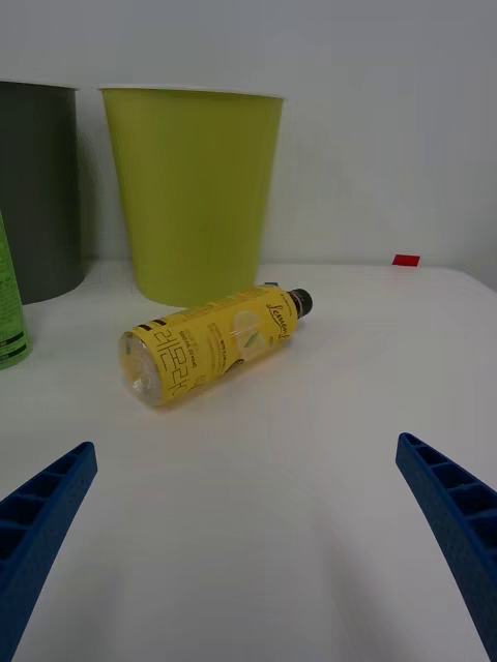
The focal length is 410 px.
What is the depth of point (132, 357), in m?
0.31
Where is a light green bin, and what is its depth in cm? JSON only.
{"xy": [193, 197], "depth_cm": 41.7}
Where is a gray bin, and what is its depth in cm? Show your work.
Pixel: (35, 192)
Edge pixels: (33, 84), (45, 299)
Size in the image = √((45 - 33)² + (299 - 84)²) = 215 px
Actual size ≈ 22.7 cm
Distance from the camera = focal length · actual size / size in the image = 410 · 22.7 / 215 = 43.3 cm
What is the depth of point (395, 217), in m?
0.63
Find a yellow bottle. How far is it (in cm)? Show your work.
Pixel: (212, 344)
Edge pixels: (207, 304), (229, 371)
Size in the image = √((229 - 207)² + (371 - 304)²) = 71 px
Actual size ≈ 5.9 cm
Distance from the camera = focal length · actual size / size in the image = 410 · 5.9 / 71 = 34.1 cm
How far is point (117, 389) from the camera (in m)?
0.34
